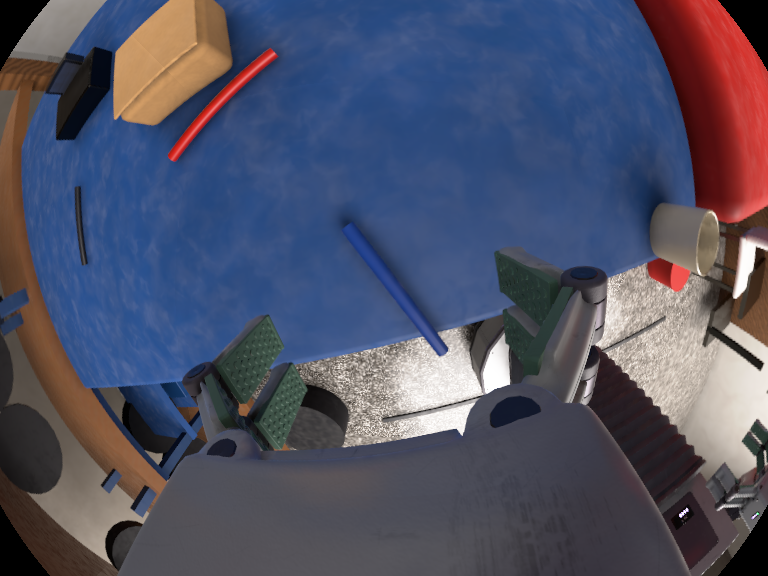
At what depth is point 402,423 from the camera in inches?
58.16

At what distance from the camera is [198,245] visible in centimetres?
28.0

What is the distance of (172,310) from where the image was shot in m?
0.314

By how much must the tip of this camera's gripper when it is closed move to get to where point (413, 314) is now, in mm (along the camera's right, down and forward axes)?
(29, 7, 154)

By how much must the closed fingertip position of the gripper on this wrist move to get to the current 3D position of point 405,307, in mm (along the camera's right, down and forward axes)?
(20, 0, 151)

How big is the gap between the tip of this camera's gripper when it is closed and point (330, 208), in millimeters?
179

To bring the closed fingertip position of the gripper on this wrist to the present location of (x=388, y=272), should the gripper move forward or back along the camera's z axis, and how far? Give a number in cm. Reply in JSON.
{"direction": "forward", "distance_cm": 14.2}

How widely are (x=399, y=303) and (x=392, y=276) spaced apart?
0.030 m

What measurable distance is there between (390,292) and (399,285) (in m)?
0.012

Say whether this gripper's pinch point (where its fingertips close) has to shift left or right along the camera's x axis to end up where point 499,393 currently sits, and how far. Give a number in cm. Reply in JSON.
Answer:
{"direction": "right", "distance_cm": 1.6}

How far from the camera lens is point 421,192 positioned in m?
0.254

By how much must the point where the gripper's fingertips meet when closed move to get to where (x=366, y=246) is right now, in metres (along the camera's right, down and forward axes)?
(-0.020, -0.062, 0.133)

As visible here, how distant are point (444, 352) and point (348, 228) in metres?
0.174

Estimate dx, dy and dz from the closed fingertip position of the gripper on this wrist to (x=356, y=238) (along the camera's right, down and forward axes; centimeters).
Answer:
(-3.0, -6.9, 12.9)

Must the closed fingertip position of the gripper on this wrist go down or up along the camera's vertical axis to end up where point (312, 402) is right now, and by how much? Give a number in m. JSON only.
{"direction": "down", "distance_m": 0.582}

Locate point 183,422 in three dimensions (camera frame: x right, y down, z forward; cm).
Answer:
(-99.7, 66.9, 93.6)

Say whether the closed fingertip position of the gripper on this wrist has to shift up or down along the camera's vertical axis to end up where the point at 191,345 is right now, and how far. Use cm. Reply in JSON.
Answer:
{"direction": "down", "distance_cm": 6.9}

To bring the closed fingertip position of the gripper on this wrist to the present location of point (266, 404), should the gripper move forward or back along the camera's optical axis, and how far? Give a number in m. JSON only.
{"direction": "back", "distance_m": 0.024}

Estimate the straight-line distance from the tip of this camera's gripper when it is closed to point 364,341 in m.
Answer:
0.192

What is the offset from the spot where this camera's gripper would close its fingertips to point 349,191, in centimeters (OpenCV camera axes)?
(-3.8, -11.9, 12.9)
